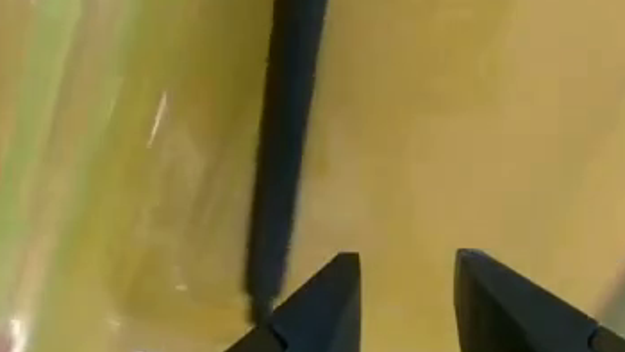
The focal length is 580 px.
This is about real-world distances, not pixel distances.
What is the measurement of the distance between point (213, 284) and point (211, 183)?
0.091ft

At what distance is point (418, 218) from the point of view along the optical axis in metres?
0.145

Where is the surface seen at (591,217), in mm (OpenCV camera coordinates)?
(77, 11, 155)

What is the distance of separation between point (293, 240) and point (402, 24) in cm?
5.7

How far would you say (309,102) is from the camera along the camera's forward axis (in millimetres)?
124

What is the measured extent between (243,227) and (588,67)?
0.091 meters

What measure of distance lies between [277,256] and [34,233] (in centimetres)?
5.4

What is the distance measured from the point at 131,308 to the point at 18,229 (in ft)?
0.104

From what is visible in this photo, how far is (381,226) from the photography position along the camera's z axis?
14.4 cm

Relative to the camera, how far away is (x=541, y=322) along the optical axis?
0.073 m

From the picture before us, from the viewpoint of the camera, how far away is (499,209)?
14.9cm

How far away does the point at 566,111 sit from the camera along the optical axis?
141 millimetres

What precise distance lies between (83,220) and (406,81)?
0.256 ft

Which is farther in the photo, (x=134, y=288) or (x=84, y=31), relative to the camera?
(x=134, y=288)

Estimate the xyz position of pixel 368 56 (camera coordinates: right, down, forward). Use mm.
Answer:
(12, -26, 124)

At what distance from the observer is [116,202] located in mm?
129

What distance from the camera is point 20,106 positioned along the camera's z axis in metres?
0.117

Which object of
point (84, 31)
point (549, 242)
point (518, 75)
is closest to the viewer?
point (84, 31)

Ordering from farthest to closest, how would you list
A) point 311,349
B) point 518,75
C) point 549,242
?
point 549,242 > point 518,75 > point 311,349

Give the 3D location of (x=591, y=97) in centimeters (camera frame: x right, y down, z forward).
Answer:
(7.0, -2.0, 14.1)

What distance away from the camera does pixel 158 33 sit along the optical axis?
0.378ft

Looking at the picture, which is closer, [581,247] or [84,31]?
[84,31]

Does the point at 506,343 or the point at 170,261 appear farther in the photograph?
the point at 170,261
